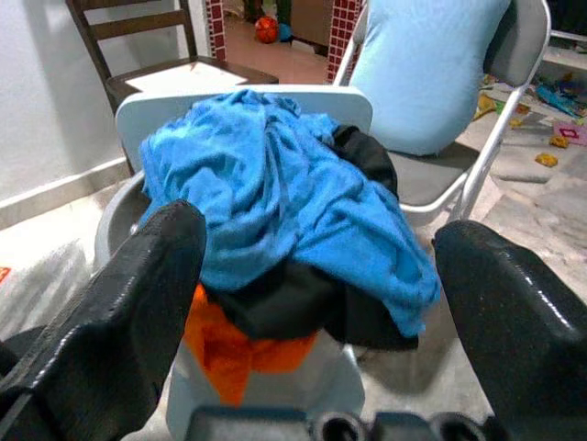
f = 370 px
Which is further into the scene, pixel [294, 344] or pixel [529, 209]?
pixel [529, 209]
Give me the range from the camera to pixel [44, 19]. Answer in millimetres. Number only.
1053
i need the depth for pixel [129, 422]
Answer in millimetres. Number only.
67
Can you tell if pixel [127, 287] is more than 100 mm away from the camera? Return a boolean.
false
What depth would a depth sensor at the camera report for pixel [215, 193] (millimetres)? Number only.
278
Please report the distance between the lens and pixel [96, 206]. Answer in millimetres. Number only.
1321
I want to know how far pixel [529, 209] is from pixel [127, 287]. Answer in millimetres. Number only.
1596
